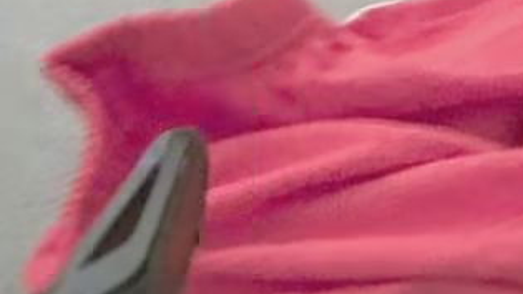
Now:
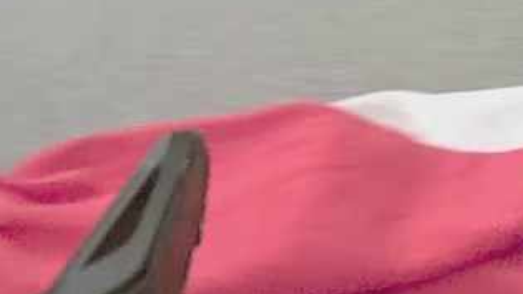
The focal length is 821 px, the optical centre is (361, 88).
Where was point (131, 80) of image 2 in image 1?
hidden
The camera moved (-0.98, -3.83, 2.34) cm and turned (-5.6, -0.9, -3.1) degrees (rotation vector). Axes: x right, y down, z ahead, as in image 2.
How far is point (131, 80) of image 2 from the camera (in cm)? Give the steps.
Same point in image 1: hidden, so can't triangulate
Depth by eye ≈ 27.1 cm
